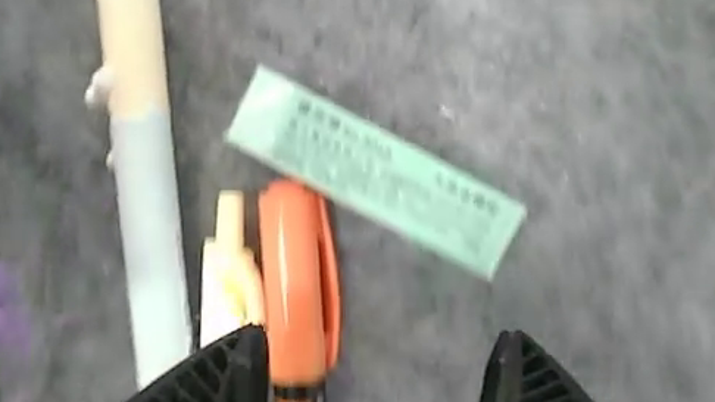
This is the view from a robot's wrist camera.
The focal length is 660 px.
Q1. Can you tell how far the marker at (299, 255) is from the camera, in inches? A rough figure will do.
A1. 5 inches

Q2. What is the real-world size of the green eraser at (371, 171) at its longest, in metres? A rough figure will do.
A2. 0.06 metres

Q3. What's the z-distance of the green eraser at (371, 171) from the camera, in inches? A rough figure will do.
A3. 5 inches

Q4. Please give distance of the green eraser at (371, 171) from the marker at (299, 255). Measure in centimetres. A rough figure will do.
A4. 2 centimetres

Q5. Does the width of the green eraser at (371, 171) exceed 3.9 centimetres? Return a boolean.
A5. false

